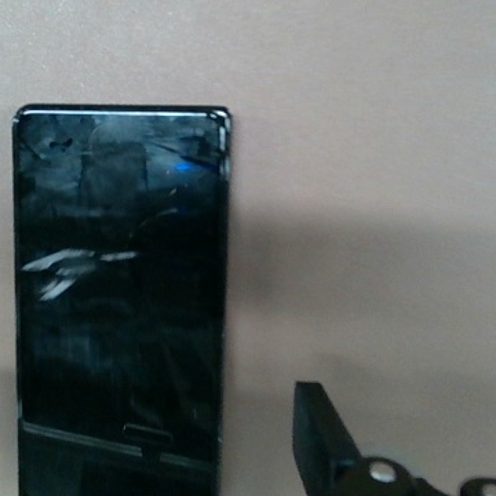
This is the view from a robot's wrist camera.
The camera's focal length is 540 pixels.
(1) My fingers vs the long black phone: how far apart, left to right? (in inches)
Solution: left 0.3
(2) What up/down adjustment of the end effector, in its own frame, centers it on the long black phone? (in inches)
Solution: up 1.2
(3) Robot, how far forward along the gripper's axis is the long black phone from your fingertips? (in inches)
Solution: 0.8
